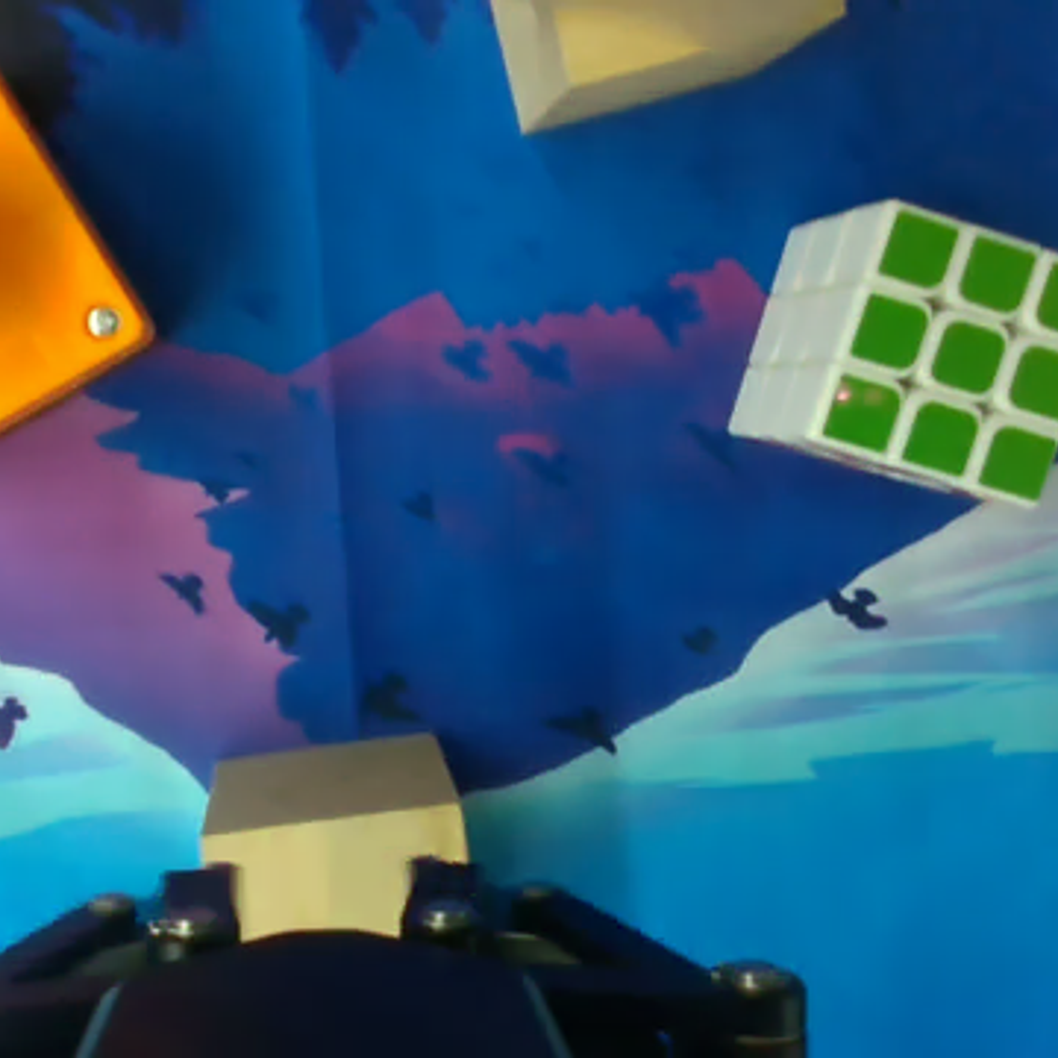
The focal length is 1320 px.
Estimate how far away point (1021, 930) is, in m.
0.367
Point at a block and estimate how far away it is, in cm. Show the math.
Position in the image: (324, 812)
Endpoints: (203, 860), (463, 826)
Apparent size = √((463 − 203)² + (860 − 826)²) = 262 px
Actual size ≈ 5.7 cm
Distance = focal length × actual size ÷ apparent size = 1320 × 5.7 ÷ 262 = 28.7 cm
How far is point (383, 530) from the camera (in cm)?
34.5
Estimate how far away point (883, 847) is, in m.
0.362
